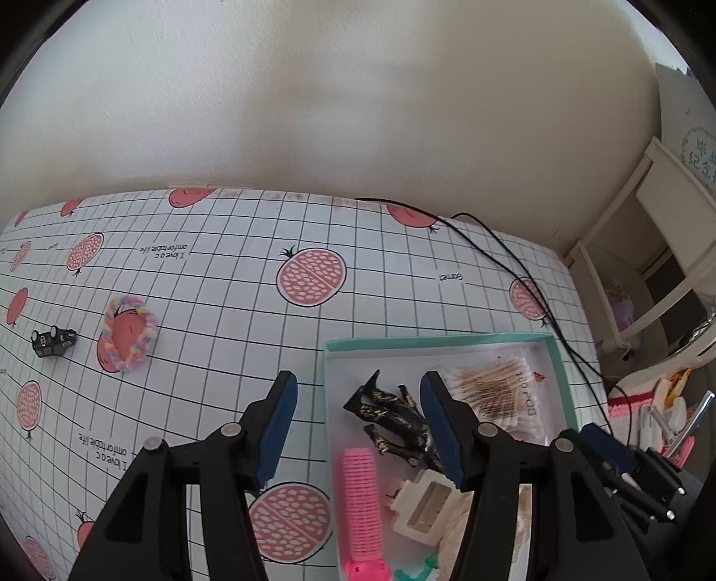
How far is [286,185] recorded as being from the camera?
37.9 centimetres

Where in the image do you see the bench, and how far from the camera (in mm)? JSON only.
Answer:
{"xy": [233, 286], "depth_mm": 236}

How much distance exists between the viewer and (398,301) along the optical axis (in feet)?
0.844

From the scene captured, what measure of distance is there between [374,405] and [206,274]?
195 mm

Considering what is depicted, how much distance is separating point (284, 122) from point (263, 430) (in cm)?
36.4

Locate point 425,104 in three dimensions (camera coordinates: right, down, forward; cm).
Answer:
(8.6, -25.2, 26.7)

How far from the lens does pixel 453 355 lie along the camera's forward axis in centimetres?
22.6

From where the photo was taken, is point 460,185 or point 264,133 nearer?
point 264,133

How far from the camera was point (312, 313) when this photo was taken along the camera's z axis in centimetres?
23.6

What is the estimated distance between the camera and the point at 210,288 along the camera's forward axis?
23.1 cm

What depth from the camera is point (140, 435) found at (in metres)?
0.152

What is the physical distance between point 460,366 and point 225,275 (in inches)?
9.10

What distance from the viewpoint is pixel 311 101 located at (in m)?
0.271

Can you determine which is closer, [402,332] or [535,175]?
[402,332]

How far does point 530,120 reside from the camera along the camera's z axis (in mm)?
252

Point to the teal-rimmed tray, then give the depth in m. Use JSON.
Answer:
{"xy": [448, 342], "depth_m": 0.213}

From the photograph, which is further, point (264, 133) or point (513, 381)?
point (264, 133)

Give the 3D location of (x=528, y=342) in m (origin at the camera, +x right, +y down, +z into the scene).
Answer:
(0.173, 0.036, 0.237)

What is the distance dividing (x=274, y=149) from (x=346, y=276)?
23.0 centimetres
